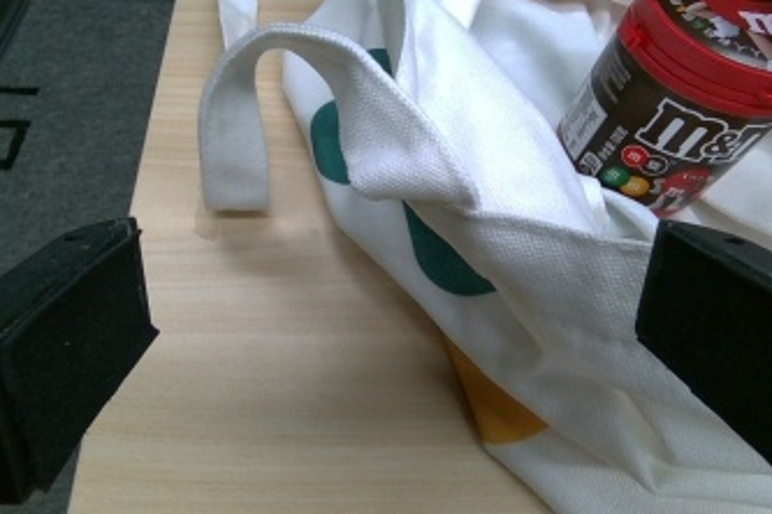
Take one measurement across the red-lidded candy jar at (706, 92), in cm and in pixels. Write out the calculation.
Physical size ~ 5.8 cm
Edge pixels: (617, 33), (766, 132)
Size in pixels = sqrt((766 - 617)**2 + (132 - 33)**2) = 179 px
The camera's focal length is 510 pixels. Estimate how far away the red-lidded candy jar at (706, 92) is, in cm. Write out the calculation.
Distance = focal length * physical size / size in pixels = 510 * 5.8 / 179 = 16.5 cm
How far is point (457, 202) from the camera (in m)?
0.113
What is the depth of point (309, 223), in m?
0.212
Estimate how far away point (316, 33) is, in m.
0.126
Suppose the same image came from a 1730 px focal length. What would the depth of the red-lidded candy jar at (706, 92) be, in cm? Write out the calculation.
Distance = focal length * physical size / size in pixels = 1730 * 5.8 / 179 = 56.1 cm
